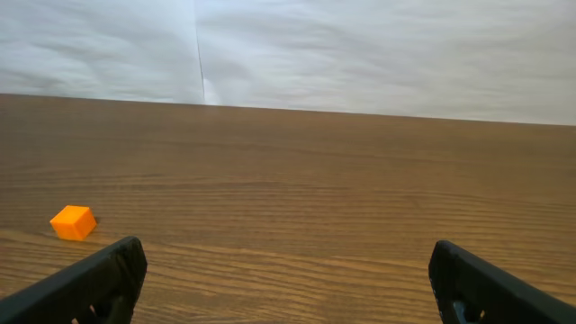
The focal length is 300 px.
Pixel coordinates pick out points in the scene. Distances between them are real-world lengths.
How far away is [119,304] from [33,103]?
75.8 centimetres

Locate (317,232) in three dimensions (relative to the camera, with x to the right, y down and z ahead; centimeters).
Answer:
(3.5, 7.8, 33.9)

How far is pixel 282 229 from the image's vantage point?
342mm

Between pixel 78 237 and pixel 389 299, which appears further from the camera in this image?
pixel 78 237

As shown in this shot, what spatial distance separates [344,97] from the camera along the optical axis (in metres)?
0.614

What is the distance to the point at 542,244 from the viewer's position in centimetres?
33.4

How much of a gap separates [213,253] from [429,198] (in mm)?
288

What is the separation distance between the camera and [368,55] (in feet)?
1.850

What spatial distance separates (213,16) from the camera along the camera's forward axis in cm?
54.8

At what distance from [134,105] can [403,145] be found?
21.90 inches

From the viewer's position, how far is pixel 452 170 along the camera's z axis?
457 millimetres

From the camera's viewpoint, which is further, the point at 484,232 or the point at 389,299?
the point at 484,232

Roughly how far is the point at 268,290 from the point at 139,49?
55.1 cm

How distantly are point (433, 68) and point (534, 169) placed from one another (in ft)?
0.806

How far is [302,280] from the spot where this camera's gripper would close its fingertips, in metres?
0.203

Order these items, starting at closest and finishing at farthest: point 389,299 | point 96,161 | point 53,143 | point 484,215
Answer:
point 389,299
point 484,215
point 96,161
point 53,143

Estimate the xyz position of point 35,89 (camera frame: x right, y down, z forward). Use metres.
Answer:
(-0.569, -0.171, 0.663)

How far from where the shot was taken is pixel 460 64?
56.1 centimetres

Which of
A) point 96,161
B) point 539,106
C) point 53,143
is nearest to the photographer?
point 96,161

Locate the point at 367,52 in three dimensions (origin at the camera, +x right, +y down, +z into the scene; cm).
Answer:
(15.5, -21.5, 56.2)

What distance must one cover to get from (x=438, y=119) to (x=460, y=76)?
9.3 cm

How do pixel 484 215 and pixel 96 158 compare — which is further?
pixel 96 158

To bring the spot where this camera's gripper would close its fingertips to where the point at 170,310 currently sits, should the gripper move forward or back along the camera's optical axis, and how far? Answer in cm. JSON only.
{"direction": "forward", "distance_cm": 15.6}

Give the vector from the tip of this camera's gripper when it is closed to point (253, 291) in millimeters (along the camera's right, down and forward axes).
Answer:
(-31, 87, 175)

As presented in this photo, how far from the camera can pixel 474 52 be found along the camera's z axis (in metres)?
0.547

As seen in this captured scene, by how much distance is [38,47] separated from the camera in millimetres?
609

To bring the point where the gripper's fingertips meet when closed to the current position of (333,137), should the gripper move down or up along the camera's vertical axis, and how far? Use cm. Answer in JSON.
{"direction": "up", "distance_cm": 8.1}
